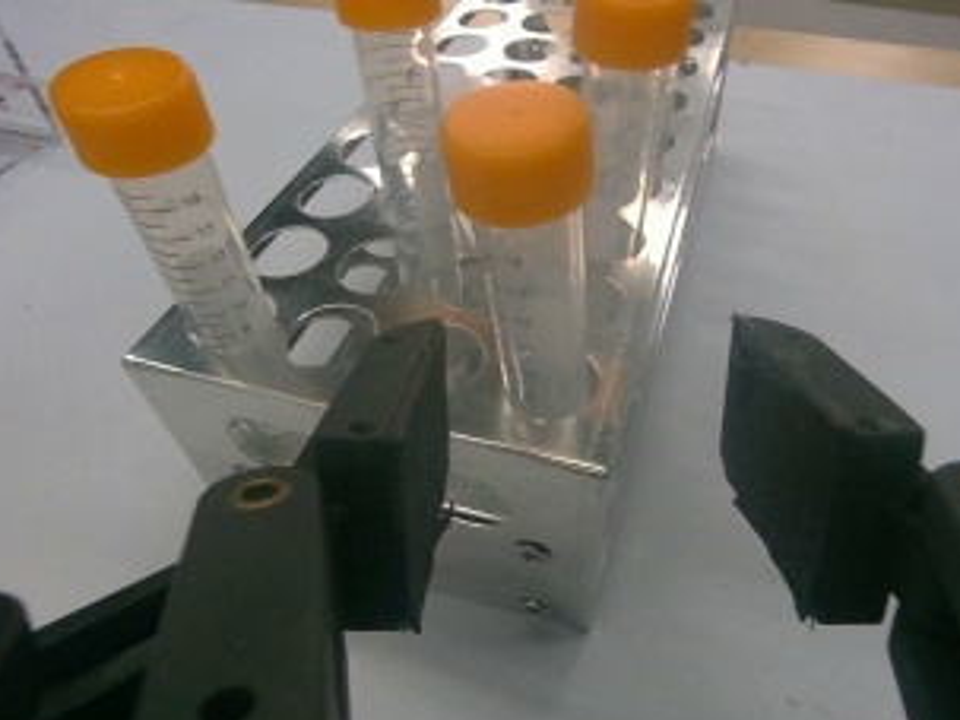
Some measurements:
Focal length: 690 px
If this photo were flipped top-to-bottom, on which side of centre would the orange cap at pixel 131,106 be: left or right? Left
In a top-bottom mirrored copy of this photo, which side shows the orange cap at pixel 131,106, left or right? Left
